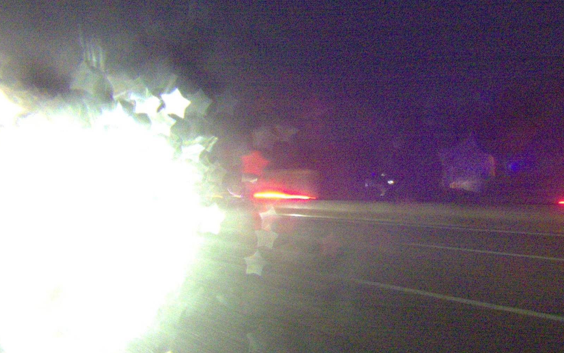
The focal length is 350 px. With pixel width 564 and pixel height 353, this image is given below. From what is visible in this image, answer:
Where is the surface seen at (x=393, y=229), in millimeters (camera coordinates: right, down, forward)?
(3557, 1645, 11126)

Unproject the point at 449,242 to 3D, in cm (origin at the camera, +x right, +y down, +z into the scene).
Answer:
(401, 154, 836)

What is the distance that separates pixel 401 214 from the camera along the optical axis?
541 inches

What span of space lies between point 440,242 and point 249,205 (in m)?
12.2

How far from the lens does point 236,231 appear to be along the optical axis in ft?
38.0

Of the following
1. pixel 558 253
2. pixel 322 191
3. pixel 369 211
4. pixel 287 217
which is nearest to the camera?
pixel 558 253

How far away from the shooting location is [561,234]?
32.7 ft

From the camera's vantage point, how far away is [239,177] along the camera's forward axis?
147ft

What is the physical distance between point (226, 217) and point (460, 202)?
10233mm

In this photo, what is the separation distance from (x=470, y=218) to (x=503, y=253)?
5.27 metres

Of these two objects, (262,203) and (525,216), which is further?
(262,203)

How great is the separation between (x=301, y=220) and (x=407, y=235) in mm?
5931

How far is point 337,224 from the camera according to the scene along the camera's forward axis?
13279 millimetres

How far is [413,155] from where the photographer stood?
4060 centimetres

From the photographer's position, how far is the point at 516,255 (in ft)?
23.3

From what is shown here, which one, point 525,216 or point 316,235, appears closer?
point 316,235

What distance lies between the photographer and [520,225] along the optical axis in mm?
11075

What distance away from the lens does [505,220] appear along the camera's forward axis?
1143cm

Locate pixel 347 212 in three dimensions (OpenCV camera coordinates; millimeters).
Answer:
(2868, 1543, 15344)

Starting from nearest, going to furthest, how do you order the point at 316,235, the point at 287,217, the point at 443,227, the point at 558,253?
1. the point at 558,253
2. the point at 316,235
3. the point at 443,227
4. the point at 287,217

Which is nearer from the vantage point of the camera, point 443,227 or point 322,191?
point 443,227

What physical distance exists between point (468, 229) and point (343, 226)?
395 centimetres

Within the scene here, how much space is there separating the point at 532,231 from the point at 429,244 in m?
4.17
